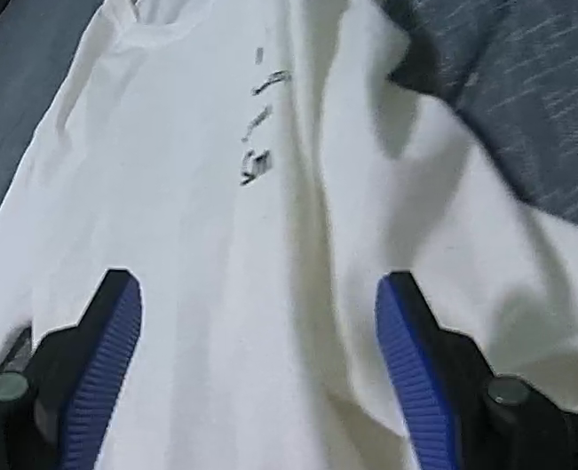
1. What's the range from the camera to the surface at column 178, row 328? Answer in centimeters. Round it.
23 centimeters
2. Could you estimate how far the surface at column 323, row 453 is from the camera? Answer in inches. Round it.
6 inches
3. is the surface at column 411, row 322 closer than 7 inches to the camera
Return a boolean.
true
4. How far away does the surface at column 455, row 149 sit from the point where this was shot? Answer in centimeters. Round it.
17 centimeters
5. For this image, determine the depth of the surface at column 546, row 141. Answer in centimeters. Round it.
17 centimeters
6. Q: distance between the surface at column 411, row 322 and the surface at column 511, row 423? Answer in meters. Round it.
0.03 meters
